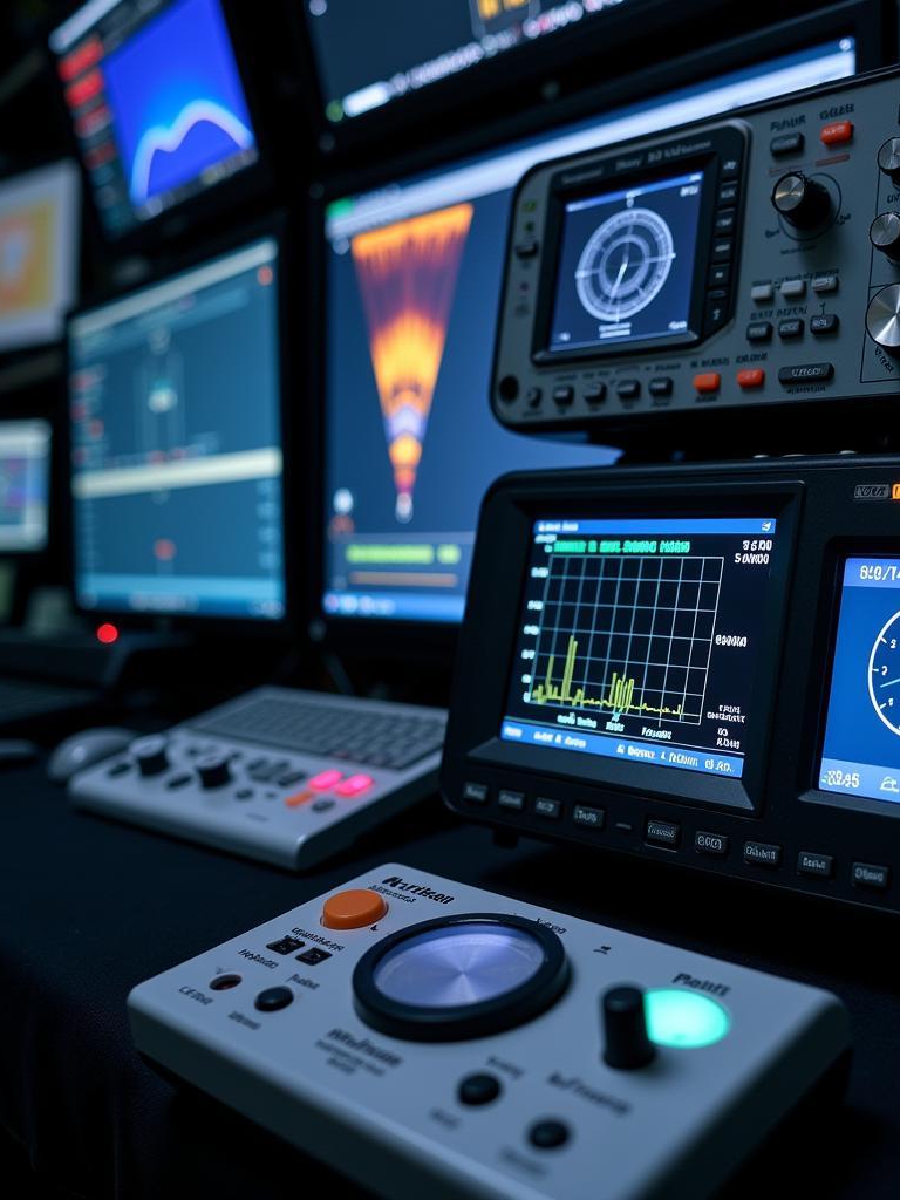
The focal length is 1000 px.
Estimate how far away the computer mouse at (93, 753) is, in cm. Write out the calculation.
Edge pixels: (49, 776), (131, 732)
Real span ≈ 9.2 cm
Span in the image = √((131 − 49)² + (776 − 732)²) = 93 px
Distance = focal length × real span / span in the image = 1000 × 9.2 / 93 = 98.9 cm
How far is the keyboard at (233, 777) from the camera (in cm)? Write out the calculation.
Edge pixels: (102, 759), (422, 801)
Real span ≈ 25.6 cm
Span in the image = √((422 − 102)² + (801 − 759)²) = 323 px
Distance = focal length × real span / span in the image = 1000 × 25.6 / 323 = 79.3 cm
